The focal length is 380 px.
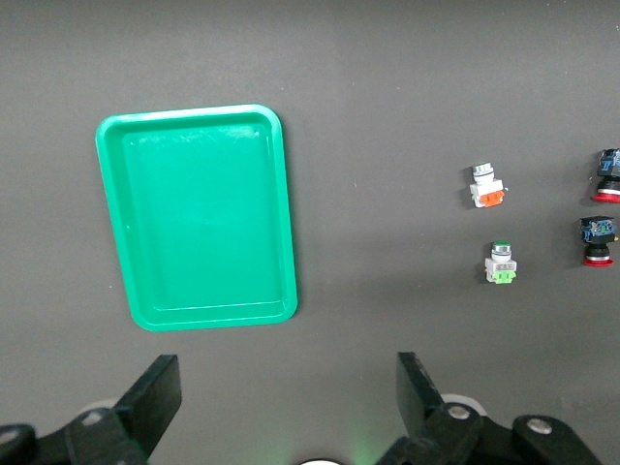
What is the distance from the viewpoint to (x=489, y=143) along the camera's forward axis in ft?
1.84

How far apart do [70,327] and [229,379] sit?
0.916 ft

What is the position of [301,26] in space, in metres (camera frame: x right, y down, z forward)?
(-0.016, -0.293, 0.520)

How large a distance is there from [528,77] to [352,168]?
11.18 inches

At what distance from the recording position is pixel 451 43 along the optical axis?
527 millimetres

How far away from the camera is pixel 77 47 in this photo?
0.52 m

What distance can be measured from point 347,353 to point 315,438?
0.18 metres

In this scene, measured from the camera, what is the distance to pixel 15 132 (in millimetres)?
548

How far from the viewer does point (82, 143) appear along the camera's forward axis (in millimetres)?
554

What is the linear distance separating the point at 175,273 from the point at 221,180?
16.9 centimetres

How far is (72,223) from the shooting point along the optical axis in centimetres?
58.2

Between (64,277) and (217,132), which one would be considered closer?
(217,132)

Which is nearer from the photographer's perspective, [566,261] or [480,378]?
[566,261]

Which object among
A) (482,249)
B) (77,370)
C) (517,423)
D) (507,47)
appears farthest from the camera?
(77,370)

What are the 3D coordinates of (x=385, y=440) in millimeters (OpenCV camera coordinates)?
(132, 373, 683)

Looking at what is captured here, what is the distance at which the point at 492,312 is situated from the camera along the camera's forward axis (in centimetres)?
62.5

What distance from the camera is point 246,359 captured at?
64.1 cm

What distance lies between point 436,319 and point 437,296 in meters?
0.04

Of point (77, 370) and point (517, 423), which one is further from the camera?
point (77, 370)

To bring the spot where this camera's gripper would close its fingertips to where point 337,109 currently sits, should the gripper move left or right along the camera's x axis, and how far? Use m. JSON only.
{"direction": "right", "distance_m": 0.046}

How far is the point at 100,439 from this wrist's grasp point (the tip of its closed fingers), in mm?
83

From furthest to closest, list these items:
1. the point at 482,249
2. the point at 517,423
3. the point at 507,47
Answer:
1. the point at 482,249
2. the point at 507,47
3. the point at 517,423

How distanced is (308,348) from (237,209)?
26.2 cm

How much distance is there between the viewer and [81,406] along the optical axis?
0.66 metres

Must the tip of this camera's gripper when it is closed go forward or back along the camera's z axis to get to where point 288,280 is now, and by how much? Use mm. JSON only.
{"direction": "forward", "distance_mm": 414}

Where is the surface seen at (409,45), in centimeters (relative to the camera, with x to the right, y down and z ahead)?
(13.6, -27.1, 52.7)

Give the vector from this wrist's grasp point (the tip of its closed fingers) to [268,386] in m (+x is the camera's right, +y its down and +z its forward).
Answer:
(-0.067, 0.199, 0.490)
